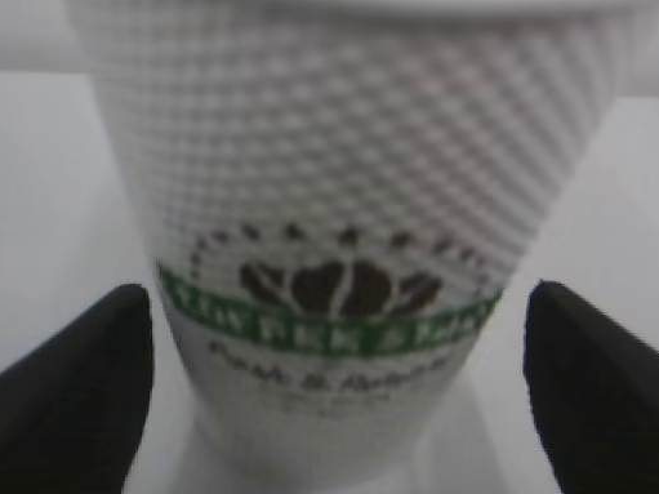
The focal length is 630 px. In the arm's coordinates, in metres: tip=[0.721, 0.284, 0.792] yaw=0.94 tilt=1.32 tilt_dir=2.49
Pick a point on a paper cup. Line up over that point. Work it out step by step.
Paper cup: pixel (355, 158)
Spot straight below the gripper: (319, 435)
Error right in the image ~ -0.006 m (as if seen from straight overhead; perspective puts the point's pixel right of the landing spot)
Error up in the image ~ -0.026 m (as if seen from straight overhead; perspective puts the point's pixel above the landing spot)
Image right, in the arm's axes = (cos(yaw), sin(yaw)) = (cos(0.94), sin(0.94)) = (0.590, 0.808)
Image up, in the arm's axes = (-sin(yaw), cos(yaw)) = (-0.808, 0.590)
Move = error right * image right + error up * image up = -0.006 * (0.590, 0.808) + (-0.026) * (-0.808, 0.590) = (0.017, -0.020) m
Goal = tip + move = (0.721, 0.284) + (0.017, -0.020) = (0.738, 0.264) m
Distance to move = sqrt(0.017**2 + (-0.020)**2) = 0.026 m
Lined up before moving (within 0.02 m)? 0.026 >= 0.02, so no
